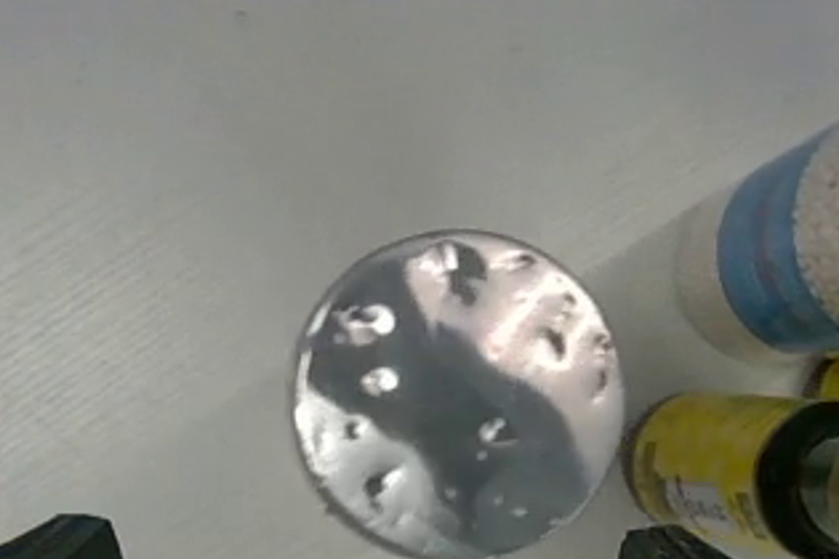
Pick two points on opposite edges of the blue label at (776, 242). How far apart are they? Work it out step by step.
Actual size ~ 4.7 cm
Opposite edges: (762, 167), (798, 349)
Size in pixels = sqrt((798 - 762)**2 + (349 - 167)**2) = 186 px
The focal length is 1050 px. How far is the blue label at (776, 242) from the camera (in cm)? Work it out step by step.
Distance = focal length * actual size / size in pixels = 1050 * 4.7 / 186 = 26.5 cm
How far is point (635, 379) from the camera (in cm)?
32.1
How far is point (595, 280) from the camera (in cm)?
32.0
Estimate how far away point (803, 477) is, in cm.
21.1
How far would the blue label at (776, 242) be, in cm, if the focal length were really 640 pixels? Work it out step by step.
Distance = focal length * actual size / size in pixels = 640 * 4.7 / 186 = 16.2 cm
